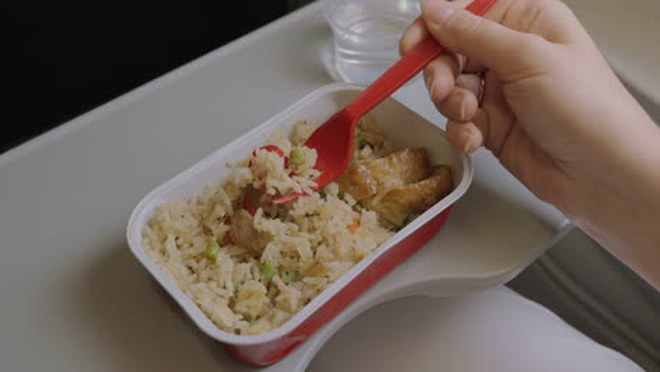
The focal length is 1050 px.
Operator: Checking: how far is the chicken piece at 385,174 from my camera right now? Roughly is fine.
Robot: Approx. 0.50 metres
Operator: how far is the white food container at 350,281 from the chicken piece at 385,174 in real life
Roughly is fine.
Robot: Approx. 0.07 metres
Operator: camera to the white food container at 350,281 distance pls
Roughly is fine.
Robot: Approx. 0.45 metres
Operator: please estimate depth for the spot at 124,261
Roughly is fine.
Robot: Approx. 0.50 metres
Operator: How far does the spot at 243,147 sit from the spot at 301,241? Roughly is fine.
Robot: Approx. 0.06 metres
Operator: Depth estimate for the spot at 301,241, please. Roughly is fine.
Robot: Approx. 0.48 metres
